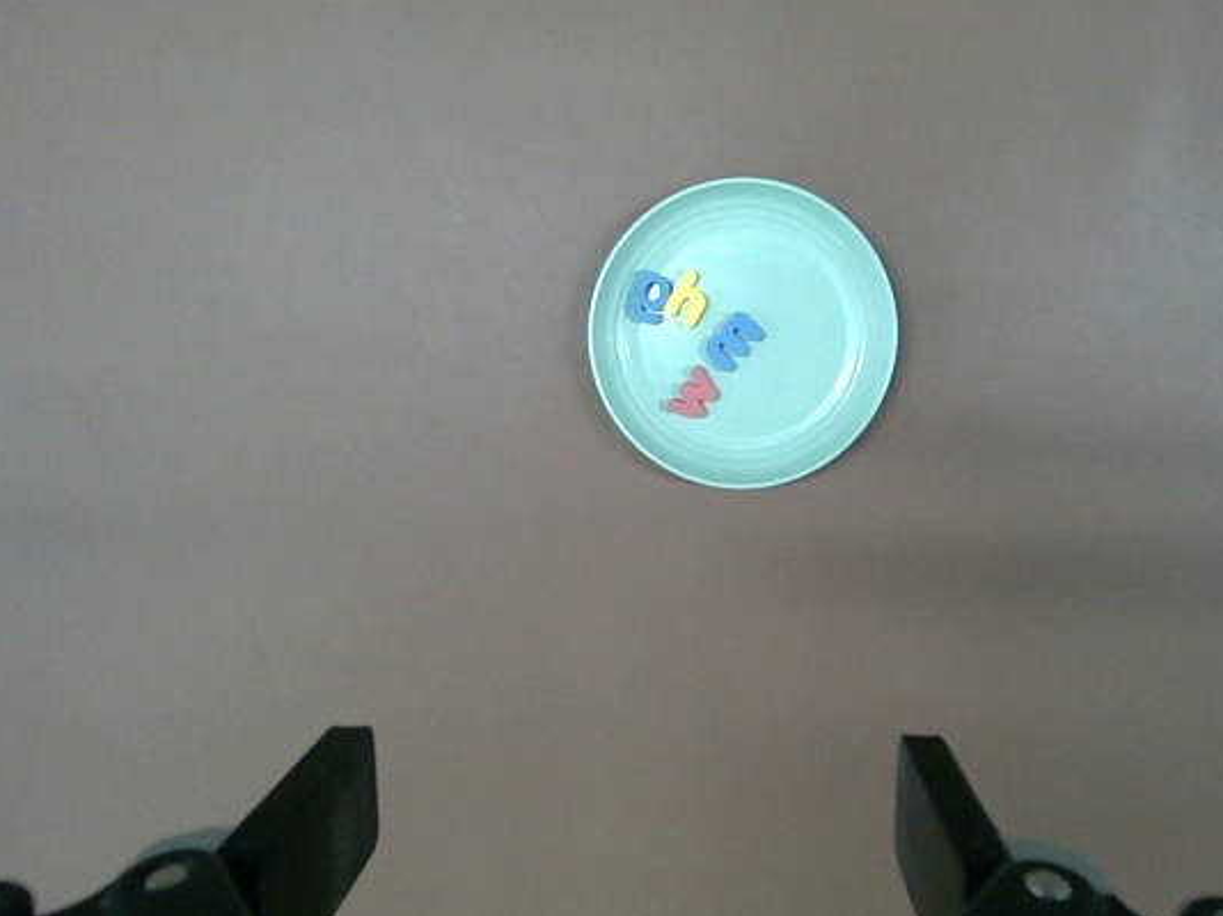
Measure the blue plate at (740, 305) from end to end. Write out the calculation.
Physical size ≈ 19.9 cm
Edges: (743, 179), (743, 486)
Size in the image = 486 − 179 = 307 px
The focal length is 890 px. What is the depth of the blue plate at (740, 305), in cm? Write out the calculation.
Distance = focal length × physical size / size in the image = 890 × 19.9 / 307 = 57.7 cm
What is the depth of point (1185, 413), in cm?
59.3
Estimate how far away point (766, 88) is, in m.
0.578
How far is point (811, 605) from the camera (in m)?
0.620
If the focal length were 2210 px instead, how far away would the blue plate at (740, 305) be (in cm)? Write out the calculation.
Distance = focal length × physical size / size in the image = 2210 × 19.9 / 307 = 143.3 cm
